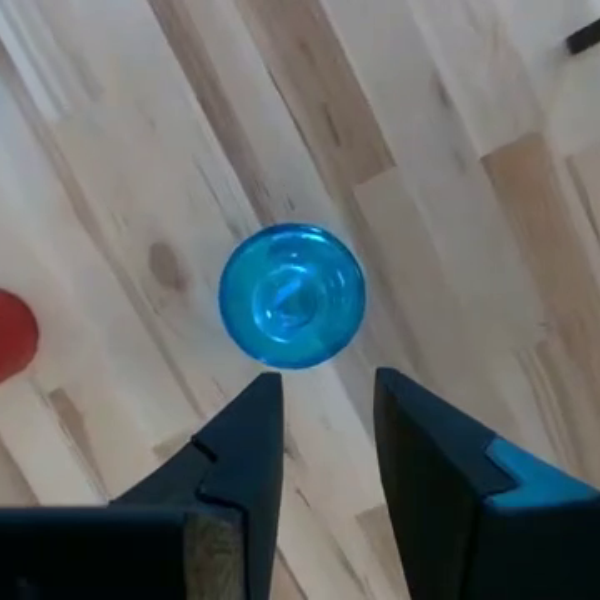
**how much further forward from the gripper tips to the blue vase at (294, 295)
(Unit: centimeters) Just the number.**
13.1

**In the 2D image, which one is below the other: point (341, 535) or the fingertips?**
point (341, 535)

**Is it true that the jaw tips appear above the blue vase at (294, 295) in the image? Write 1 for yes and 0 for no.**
0

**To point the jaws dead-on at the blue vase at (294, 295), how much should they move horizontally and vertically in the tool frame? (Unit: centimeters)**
left: 0.3 and down: 2.8

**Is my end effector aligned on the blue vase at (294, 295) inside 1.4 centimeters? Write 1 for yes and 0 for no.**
0

